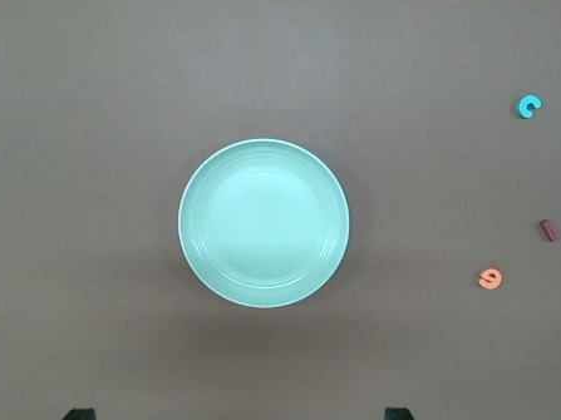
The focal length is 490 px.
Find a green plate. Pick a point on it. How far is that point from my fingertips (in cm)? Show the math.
Where the fingertips would meet: pixel (241, 418), depth ≈ 16.4 cm
Green plate: pixel (264, 213), depth ≈ 57.6 cm
Forward = object depth - fingertip depth = 57.6 - 16.4 = 41.2 cm
Right of the fingertips ≈ 0.1 cm
Down from the fingertips ≈ -8.7 cm
Distance = √(forward² + right² + down²) = √(41.2² + 0.1² + (-8.7)²) = 42.1 cm
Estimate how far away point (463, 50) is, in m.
0.548
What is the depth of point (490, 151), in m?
0.568
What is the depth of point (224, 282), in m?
0.580
